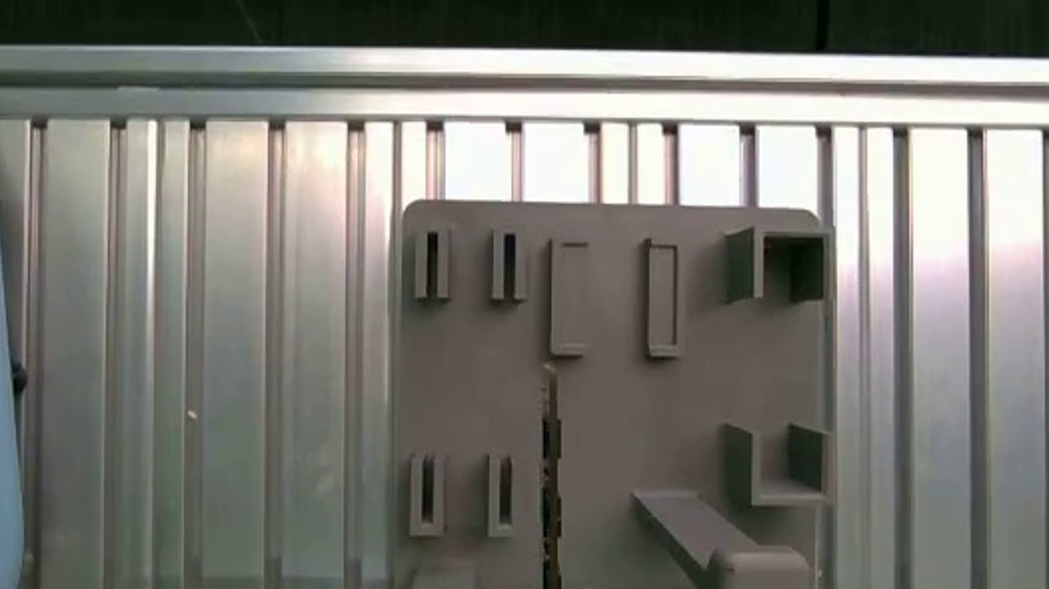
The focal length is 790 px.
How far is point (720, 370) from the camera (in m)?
0.392
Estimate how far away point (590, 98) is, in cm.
40.1
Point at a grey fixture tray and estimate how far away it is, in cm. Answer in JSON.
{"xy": [676, 320], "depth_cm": 38.2}
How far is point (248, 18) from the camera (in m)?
1.212
